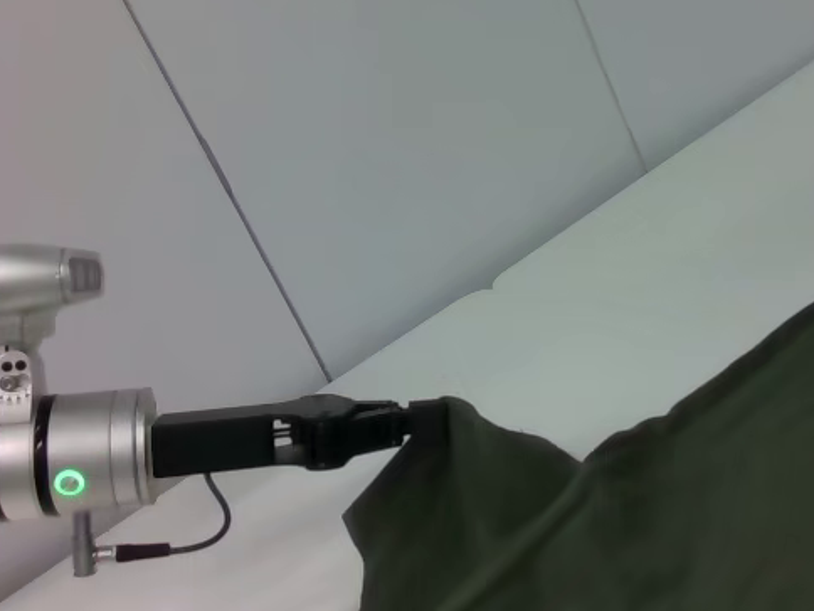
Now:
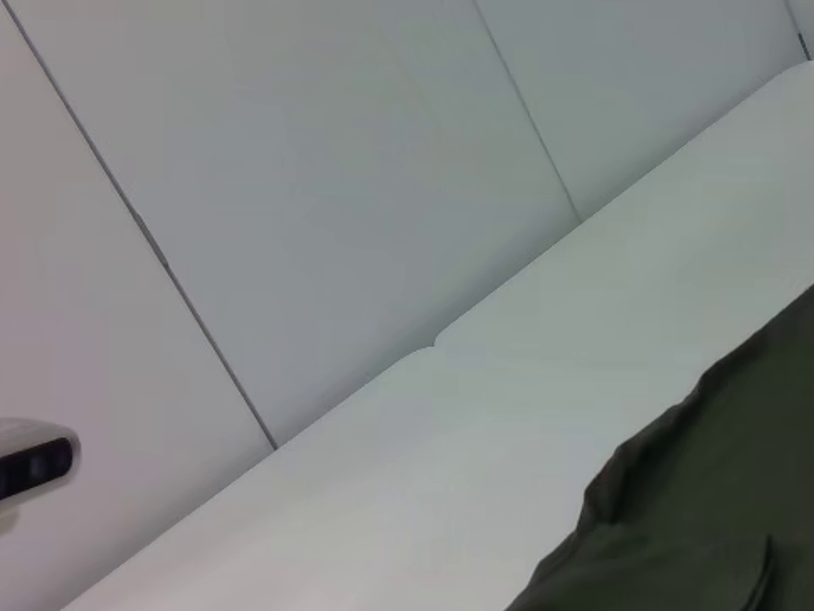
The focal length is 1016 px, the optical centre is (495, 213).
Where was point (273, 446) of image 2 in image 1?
[328, 379]
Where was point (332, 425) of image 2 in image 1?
[388, 361]
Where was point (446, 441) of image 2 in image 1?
[505, 384]
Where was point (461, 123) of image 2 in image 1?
[529, 65]
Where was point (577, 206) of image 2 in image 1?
[644, 154]
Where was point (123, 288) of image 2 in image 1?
[188, 215]
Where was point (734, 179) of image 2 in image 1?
[810, 134]
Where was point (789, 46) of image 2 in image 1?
out of view
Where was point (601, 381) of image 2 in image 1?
[666, 331]
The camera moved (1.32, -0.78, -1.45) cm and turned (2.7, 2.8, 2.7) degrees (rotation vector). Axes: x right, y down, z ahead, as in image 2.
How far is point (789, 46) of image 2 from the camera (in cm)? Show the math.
Same point in image 1: out of view, so can't triangulate
Depth by eye ≈ 122.0 cm
